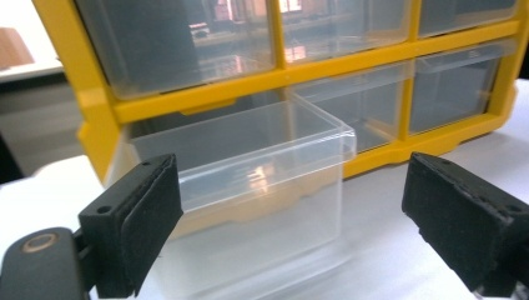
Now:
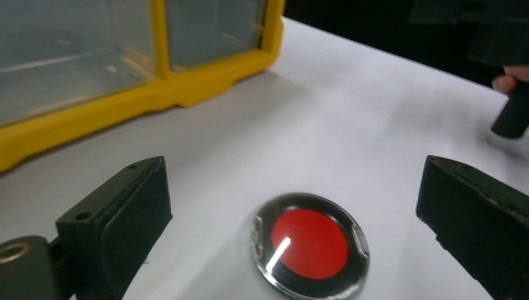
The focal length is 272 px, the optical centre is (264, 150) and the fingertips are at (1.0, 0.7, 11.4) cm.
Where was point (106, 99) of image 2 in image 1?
[361, 155]
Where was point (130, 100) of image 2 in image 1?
[378, 155]
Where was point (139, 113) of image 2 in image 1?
[381, 165]
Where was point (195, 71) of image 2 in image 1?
[426, 134]
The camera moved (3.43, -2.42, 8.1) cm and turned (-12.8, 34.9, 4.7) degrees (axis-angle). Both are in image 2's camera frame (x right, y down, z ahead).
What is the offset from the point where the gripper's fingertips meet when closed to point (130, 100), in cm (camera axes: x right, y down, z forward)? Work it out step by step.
In image 1: (378, 155)
Lens distortion: small
With the camera's turn undone = (378, 155) rotated by (12.8, -34.9, -4.7) degrees = (203, 91)
Shift in x = 203 − 130 = 73 px
Pixels from centre = 203 − 264 = -61 px
Depth = (focal length × move right − pixels from centre × move ahead) / shift = (272 × 3.43 − (-61) × 8.1) / 73 = (932.96 − (-494.1)) / 73 = 1427.06 / 73 = 19.5 cm
Right of the camera = (x − centre x) × depth / focal length = (130 − 264) × 19.5 / 272 = -9.6 cm
Down from the camera = (y − centre y) × depth / focal length = (100 − 150) × 19.5 / 272 = -3.6 cm
Offset = (right, down, depth) − fingertips = (-9.6, -3.6, 19.5) − (1.0, 0.7, 11.4) = (-10.6, -4.3, 8.1) cm
If I closed now, would that point be between the fingertips? no
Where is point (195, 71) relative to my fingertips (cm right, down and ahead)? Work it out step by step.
In image 1: (426, 134)
Lens distortion: small
With the camera's turn undone = (426, 134) rotated by (12.8, -34.9, -4.7) degrees = (242, 71)
Shift in x = 242 − 195 = 47 px
Pixels from centre = 242 − 264 = -22 px
Depth = (focal length × move right − pixels from centre × move ahead) / shift = (272 × 3.43 − (-22) × 8.1) / 47 = (932.96 − (-178.2)) / 47 = 1111.16 / 47 = 23.6 cm
Right of the camera = (x − centre x) × depth / focal length = (195 − 264) × 23.6 / 272 = -6.0 cm
Down from the camera = (y − centre y) × depth / focal length = (71 − 150) × 23.6 / 272 = -6.9 cm
Offset = (right, down, depth) − fingertips = (-6.0, -6.9, 23.6) − (1.0, 0.7, 11.4) = (-7.0, -7.6, 12.2) cm
If I closed now, would that point be between the fingertips? no
